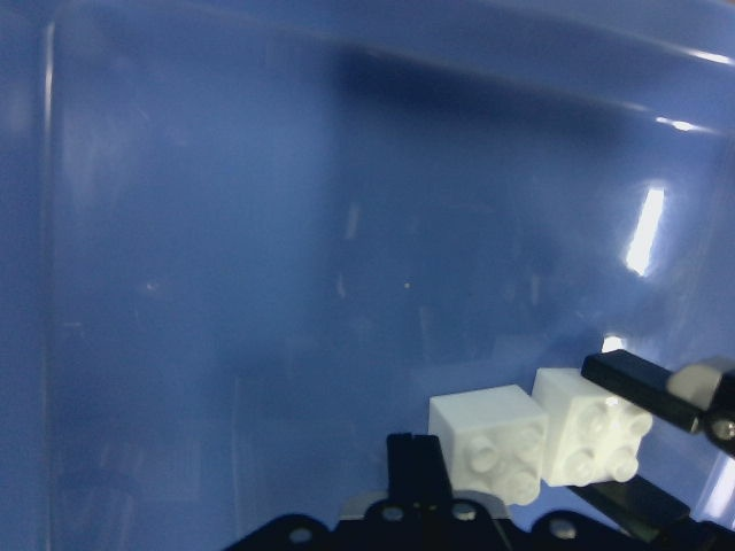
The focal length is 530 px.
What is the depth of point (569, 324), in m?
0.18
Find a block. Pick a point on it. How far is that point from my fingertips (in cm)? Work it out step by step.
Where the fingertips would meet: at (411, 468), depth ≈ 16.0 cm
Block: at (598, 429), depth ≈ 16.8 cm
Ahead = object depth - fingertip depth = 16.8 - 16.0 = 0.8 cm
Right of the fingertips ≈ 6.0 cm
Down from the fingertips ≈ -0.9 cm
Straight-line distance = sqrt(ahead^2 + right^2 + down^2) = sqrt(0.8^2 + 6.0^2 + (-0.9)^2) = 6.1 cm
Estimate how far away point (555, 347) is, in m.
0.18
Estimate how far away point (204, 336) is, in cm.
14.5
